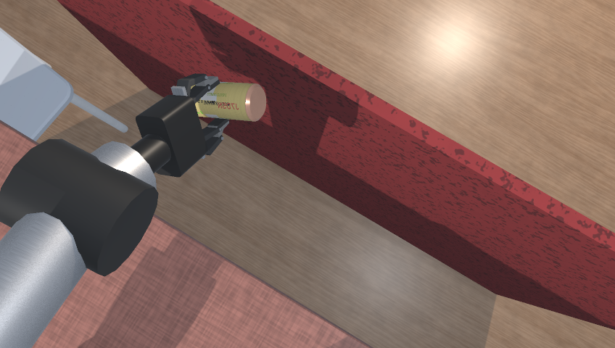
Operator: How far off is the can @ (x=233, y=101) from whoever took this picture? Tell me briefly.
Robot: The depth of the can @ (x=233, y=101) is 0.667 m.
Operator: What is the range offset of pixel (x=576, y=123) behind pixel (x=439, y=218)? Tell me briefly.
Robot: The distance from the camera to pixel (x=576, y=123) exceeds that to pixel (x=439, y=218) by 0.811 m.
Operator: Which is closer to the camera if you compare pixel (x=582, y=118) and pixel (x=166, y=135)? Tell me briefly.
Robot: Pixel (x=582, y=118) and pixel (x=166, y=135) differ in depth, and the closer of them is pixel (x=166, y=135).
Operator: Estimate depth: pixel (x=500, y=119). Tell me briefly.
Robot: The distance between the lens and pixel (x=500, y=119) is 1.817 m.
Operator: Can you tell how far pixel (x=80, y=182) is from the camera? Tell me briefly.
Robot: The distance from the camera to pixel (x=80, y=182) is 0.472 m.
